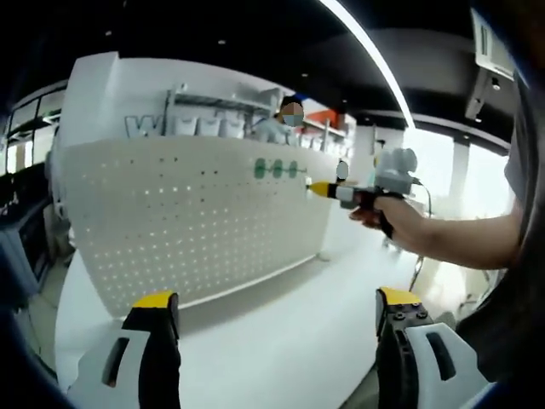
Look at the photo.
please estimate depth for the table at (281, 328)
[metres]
0.34 metres.
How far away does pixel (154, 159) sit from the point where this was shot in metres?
0.24 metres.
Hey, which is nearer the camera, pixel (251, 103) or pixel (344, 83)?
Pixel (251, 103).
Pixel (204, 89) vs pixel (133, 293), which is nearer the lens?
Pixel (133, 293).
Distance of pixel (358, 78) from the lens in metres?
2.58 metres.
